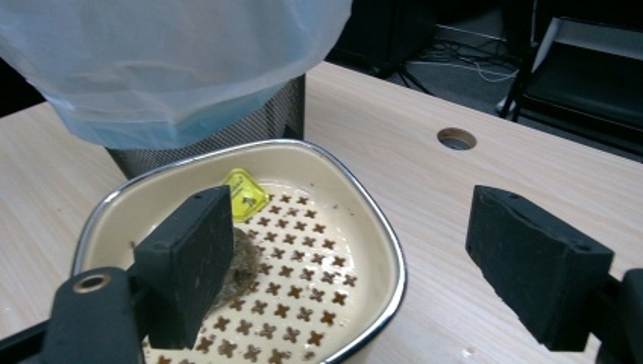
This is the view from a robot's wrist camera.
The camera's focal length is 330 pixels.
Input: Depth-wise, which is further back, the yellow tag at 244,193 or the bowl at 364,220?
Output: the yellow tag
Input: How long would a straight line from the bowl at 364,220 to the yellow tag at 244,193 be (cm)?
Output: approximately 8.0 centimeters
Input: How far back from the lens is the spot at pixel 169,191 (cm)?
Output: approximately 19.8 centimeters
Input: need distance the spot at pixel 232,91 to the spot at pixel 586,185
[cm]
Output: approximately 39.2 centimeters
